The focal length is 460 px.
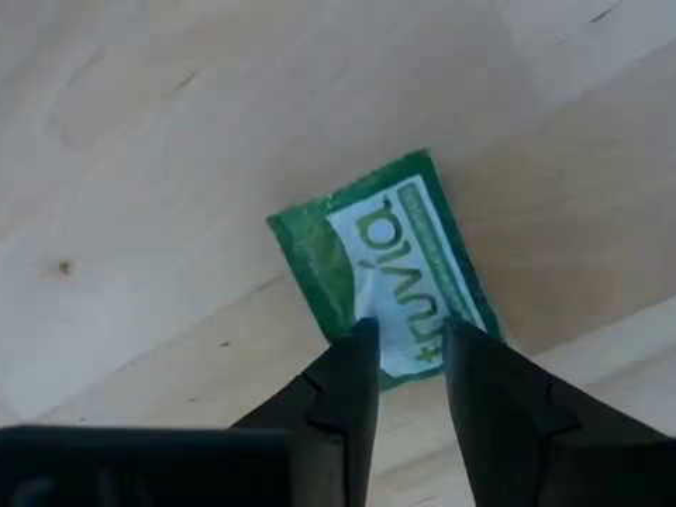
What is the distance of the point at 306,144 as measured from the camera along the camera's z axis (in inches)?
3.41

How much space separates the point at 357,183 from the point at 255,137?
2.1 centimetres

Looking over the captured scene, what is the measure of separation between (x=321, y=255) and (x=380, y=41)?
41 mm

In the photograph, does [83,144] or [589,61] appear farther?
[83,144]

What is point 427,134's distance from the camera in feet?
0.267

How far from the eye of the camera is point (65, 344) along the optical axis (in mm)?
115

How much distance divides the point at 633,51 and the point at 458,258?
4.4 centimetres

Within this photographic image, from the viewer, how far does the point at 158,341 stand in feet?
0.356

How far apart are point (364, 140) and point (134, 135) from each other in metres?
0.047

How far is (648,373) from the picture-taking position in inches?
3.43

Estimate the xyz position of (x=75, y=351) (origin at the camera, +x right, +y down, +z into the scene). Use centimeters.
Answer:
(-6.5, 2.4, 11.5)

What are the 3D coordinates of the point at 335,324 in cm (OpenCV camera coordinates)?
(0.0, 1.5, 9.5)

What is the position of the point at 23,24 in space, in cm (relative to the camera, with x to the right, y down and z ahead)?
(-6.1, -4.4, 9.0)

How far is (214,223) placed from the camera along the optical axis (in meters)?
0.096

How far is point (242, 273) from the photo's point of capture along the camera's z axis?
98mm

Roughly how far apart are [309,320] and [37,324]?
2.75 inches

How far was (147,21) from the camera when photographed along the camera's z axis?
0.280 ft

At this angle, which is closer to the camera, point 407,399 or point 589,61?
point 589,61

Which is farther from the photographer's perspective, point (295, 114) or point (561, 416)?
point (295, 114)

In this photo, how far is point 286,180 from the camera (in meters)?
0.090
